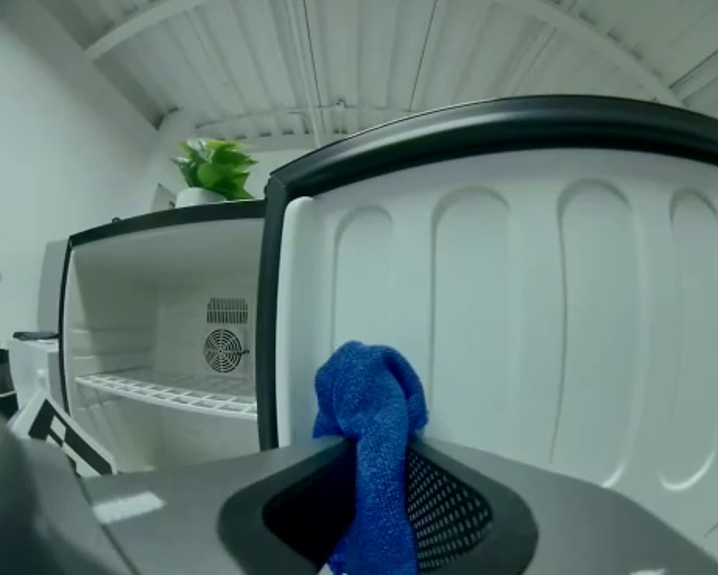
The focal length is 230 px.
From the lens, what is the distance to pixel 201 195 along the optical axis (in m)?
0.346

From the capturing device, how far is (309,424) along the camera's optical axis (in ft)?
0.423

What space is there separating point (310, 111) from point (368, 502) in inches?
87.42

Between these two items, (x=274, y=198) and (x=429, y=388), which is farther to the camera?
(x=274, y=198)

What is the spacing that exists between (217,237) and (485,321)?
278mm

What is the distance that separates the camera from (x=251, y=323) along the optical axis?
420 millimetres

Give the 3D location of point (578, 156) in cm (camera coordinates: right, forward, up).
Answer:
(10.8, 8.4, 7.2)

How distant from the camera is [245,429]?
1.271 ft

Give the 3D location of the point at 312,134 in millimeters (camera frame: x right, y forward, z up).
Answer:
(-491, 2224, 1545)

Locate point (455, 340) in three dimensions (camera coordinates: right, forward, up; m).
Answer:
(0.046, 0.105, -0.025)

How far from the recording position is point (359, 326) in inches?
5.20

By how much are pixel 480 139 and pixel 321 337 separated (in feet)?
0.461

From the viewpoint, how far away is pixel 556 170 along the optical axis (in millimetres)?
90

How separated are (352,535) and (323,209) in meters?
0.179

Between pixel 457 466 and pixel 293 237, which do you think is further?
pixel 293 237

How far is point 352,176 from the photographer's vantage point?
14.3 centimetres

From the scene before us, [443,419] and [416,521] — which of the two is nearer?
[416,521]

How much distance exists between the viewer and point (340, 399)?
9.9cm

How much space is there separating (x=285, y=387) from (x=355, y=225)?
0.344ft

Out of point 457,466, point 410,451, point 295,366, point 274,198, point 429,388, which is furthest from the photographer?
point 274,198

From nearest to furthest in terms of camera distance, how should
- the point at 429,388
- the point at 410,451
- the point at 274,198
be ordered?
the point at 410,451, the point at 429,388, the point at 274,198

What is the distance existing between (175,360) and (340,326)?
1.561 ft

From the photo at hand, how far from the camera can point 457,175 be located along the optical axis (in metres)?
0.115
